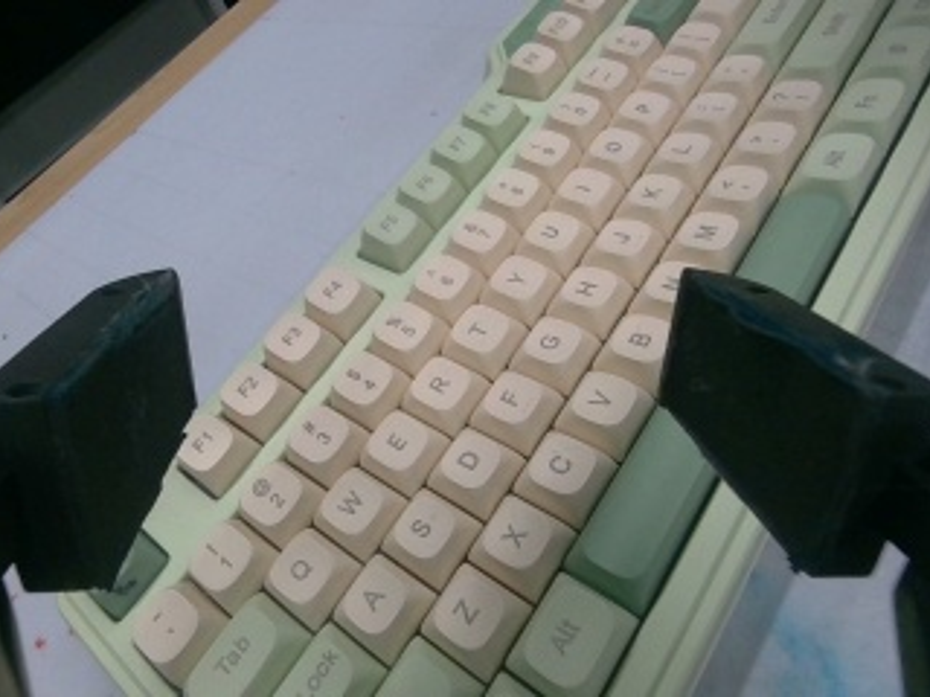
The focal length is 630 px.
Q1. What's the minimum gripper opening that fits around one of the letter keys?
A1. 0.015 m

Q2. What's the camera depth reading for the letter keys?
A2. 0.152 m

